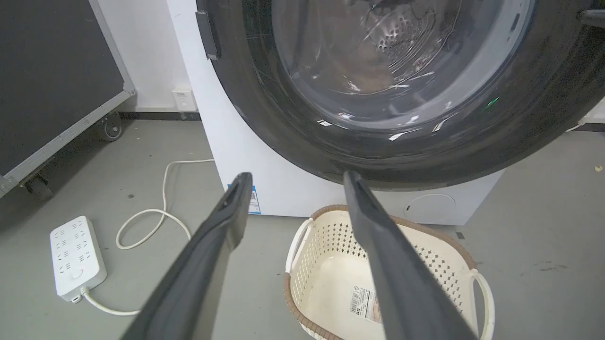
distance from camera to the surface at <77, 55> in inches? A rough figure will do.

30 inches

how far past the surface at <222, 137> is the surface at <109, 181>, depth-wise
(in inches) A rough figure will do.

13 inches

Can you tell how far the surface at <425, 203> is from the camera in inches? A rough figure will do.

21 inches

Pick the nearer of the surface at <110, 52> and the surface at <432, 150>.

the surface at <432, 150>

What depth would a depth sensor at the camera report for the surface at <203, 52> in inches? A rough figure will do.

14 inches

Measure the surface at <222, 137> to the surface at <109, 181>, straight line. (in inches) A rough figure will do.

25 inches

